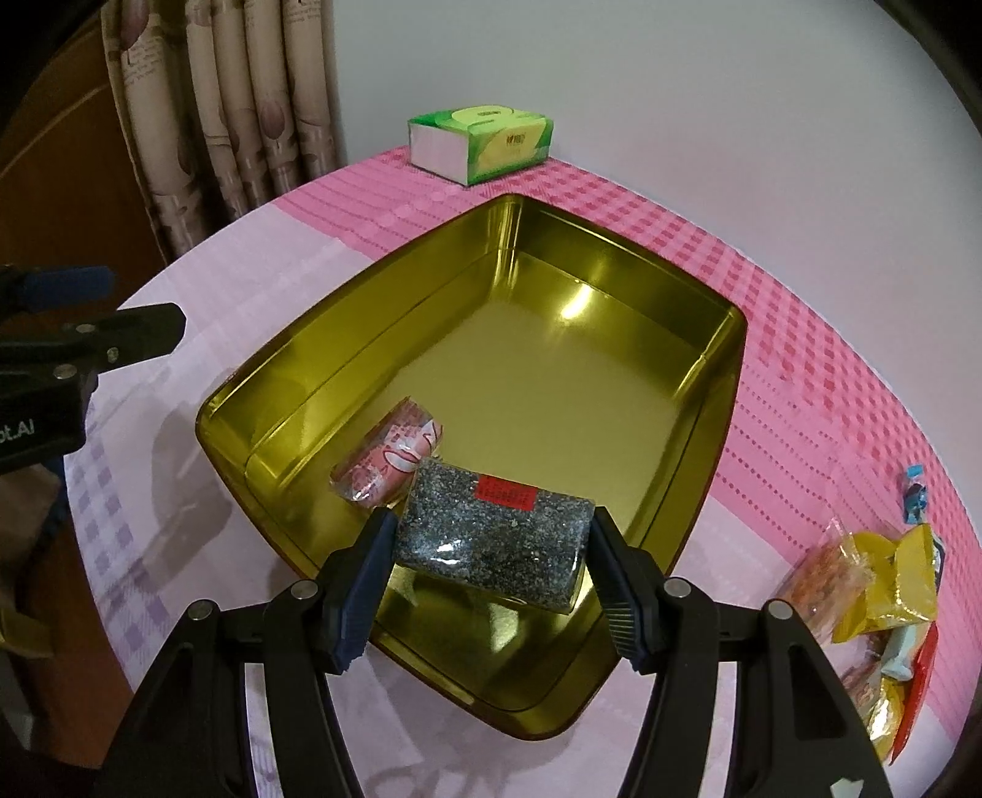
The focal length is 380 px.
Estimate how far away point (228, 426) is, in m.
0.139
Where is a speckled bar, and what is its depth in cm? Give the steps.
Location: (516, 541)
Edge pixels: (479, 587), (510, 481)
Size in pixels = √((510 − 479)² + (587 − 481)²) = 110 px
Physical size ≈ 3.2 cm
Distance from the camera = focal length × physical size ÷ size in pixels = 380 × 3.2 ÷ 110 = 11.1 cm
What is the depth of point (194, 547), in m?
0.136
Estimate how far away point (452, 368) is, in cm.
20.1
